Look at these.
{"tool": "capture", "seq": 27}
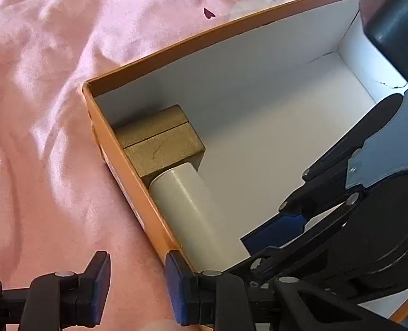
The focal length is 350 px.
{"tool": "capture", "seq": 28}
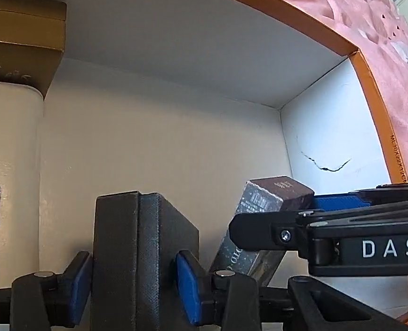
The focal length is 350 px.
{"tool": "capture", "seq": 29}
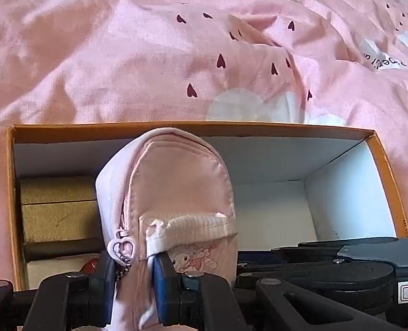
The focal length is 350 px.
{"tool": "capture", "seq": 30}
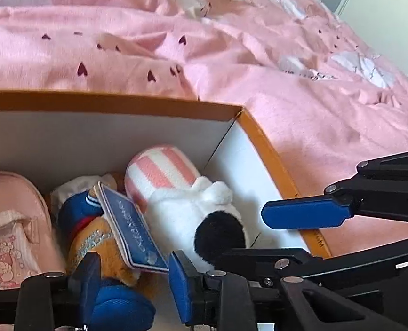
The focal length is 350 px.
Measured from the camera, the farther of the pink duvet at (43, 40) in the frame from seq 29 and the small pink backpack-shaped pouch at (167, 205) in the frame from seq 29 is the pink duvet.
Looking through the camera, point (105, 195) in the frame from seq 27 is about 26.9 cm away.
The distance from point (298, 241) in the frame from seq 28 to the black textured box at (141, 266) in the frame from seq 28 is 6.8 cm.
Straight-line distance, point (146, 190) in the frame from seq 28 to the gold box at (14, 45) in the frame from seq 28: 13.0 cm.
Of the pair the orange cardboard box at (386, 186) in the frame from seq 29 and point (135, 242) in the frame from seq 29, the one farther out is the orange cardboard box at (386, 186) in the frame from seq 29.
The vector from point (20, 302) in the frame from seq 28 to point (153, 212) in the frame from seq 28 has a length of 7.8 cm.
